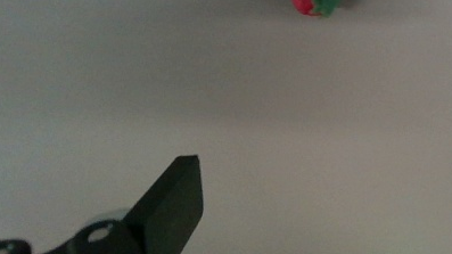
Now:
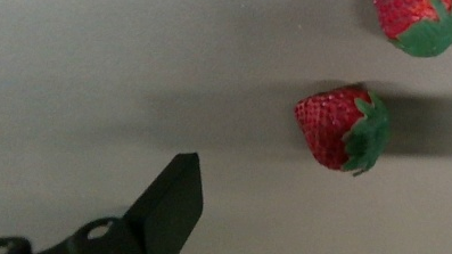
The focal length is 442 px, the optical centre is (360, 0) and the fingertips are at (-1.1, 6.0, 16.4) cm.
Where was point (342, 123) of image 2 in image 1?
out of view
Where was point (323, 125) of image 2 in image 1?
out of view
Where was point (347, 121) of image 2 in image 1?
out of view
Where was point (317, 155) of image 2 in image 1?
[297, 7]
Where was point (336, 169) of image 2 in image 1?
[307, 14]
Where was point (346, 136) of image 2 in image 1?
out of view
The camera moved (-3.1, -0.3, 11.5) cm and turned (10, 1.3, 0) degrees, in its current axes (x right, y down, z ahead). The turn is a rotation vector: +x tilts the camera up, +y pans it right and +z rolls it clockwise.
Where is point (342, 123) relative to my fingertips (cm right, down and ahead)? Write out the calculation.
In image 1: out of view, so can't triangulate
Depth: about 15.5 cm
Right of the camera = (x - centre x) * depth / focal length = (342 - 360) * 15.5 / 442 = -0.6 cm
Down from the camera = (y - centre y) * depth / focal length = (123 - 0) * 15.5 / 442 = 4.3 cm
From the fingertips = (right, down, depth) - fingertips = (-0.6, 4.3, 15.5) - (-1.1, 6.0, 16.4) = (0.5, -1.7, -0.9) cm
Between the fingers? maybe
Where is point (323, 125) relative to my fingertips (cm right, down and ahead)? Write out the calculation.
In image 1: out of view, so can't triangulate
Depth: about 15.6 cm
Right of the camera = (x - centre x) * depth / focal length = (323 - 360) * 15.6 / 442 = -1.3 cm
Down from the camera = (y - centre y) * depth / focal length = (125 - 0) * 15.6 / 442 = 4.4 cm
From the fingertips = (right, down, depth) - fingertips = (-1.3, 4.4, 15.6) - (-1.1, 6.0, 16.4) = (-0.2, -1.6, -0.8) cm
Between the fingers? maybe
